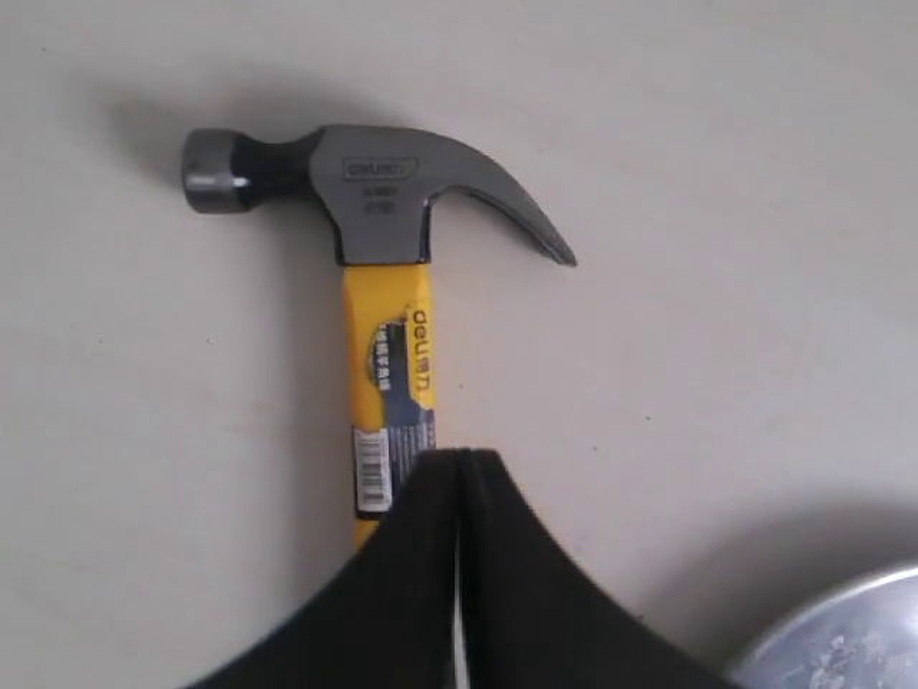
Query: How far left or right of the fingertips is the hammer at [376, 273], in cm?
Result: 2.4 cm to the left
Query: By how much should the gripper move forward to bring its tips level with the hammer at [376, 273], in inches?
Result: 3.3 in
